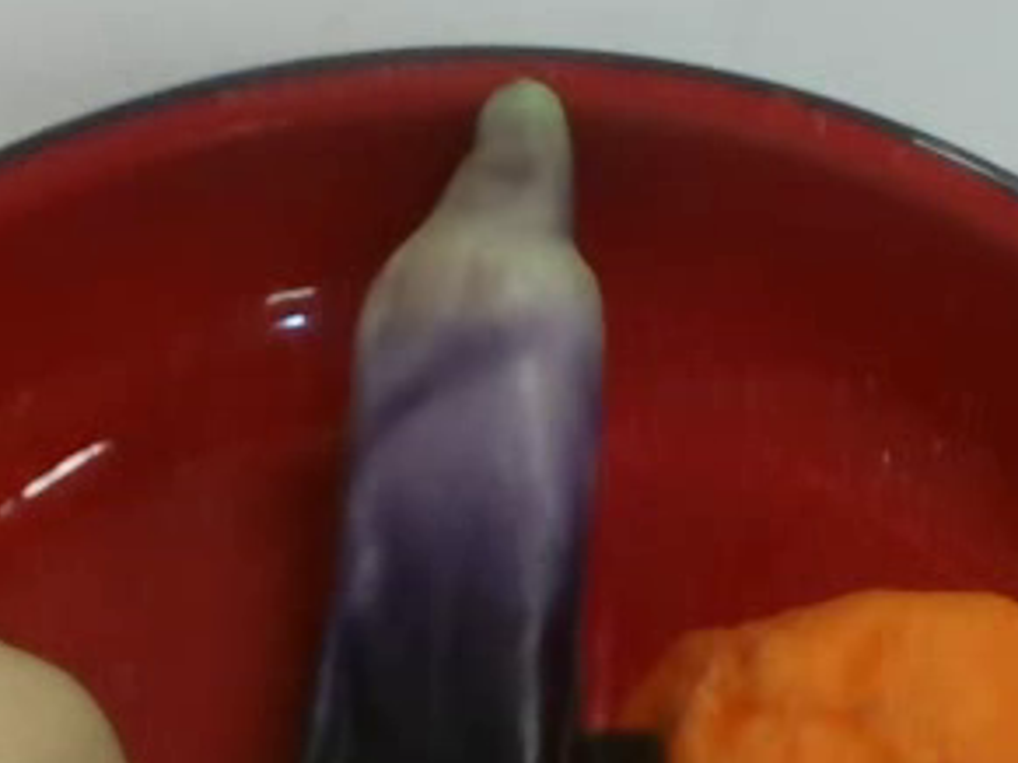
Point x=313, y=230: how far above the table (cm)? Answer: 2.0 cm
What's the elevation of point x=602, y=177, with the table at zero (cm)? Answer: 2.9 cm
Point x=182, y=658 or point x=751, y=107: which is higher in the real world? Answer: point x=751, y=107
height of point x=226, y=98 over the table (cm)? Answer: 3.6 cm
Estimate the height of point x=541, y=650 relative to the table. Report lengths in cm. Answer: 3.6 cm
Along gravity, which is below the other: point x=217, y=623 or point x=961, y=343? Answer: point x=217, y=623
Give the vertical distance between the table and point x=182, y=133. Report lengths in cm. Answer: 3.6 cm
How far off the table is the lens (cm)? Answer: 25.6 cm
